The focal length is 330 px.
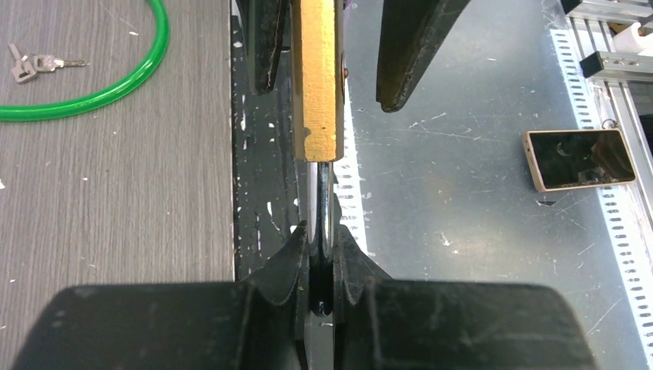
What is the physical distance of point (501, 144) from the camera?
1.374 ft

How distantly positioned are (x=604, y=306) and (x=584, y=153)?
190 millimetres

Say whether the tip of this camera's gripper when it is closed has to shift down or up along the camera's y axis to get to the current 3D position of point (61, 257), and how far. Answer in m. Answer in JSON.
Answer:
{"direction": "down", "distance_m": 0.041}

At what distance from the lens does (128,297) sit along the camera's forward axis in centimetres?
3.3

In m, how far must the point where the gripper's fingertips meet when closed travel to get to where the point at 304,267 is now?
0.054

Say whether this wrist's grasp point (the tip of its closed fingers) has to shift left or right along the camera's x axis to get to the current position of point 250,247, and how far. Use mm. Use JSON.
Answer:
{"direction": "left", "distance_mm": 69}

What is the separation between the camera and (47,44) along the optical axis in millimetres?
316

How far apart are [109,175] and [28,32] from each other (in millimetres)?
162

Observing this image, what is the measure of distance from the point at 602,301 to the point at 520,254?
0.402 ft

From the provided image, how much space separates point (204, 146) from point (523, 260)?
0.375 m

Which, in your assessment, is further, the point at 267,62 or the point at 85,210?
the point at 85,210

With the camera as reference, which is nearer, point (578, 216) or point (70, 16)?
point (70, 16)

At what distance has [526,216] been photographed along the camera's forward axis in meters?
0.400

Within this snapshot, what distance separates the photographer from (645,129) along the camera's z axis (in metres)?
0.497

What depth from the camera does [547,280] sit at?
15.13 inches

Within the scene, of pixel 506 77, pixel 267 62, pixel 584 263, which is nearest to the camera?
pixel 267 62

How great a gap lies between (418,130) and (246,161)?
203 millimetres

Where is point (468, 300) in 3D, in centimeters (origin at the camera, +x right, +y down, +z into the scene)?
(1.4, 1.1, 3.3)

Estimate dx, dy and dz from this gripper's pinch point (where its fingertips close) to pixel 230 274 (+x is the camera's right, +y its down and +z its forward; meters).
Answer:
(-0.085, 0.063, 0.156)

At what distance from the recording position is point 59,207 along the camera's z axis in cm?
28.5

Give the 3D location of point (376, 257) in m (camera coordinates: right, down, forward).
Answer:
(0.052, 0.073, 0.342)

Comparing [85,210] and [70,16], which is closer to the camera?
[85,210]

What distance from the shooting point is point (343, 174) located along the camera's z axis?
0.356m

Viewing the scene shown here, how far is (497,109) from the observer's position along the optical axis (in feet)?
1.419

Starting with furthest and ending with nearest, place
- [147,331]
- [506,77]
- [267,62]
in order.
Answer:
[506,77]
[267,62]
[147,331]

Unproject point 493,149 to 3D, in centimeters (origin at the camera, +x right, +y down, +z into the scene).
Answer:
(20.8, -4.5, 41.3)

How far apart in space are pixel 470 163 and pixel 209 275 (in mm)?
316
